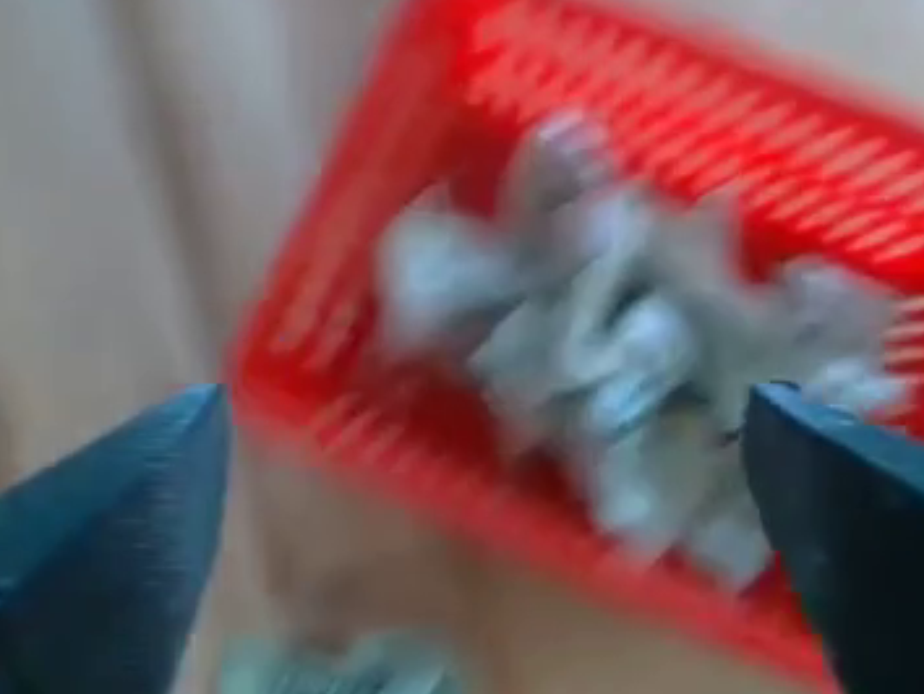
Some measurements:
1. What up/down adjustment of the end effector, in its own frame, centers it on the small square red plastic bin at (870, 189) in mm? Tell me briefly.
I'd say 5 millimetres up.
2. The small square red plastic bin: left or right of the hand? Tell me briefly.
Right, I think.
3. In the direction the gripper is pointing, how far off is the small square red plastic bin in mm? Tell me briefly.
About 93 millimetres along the axis.
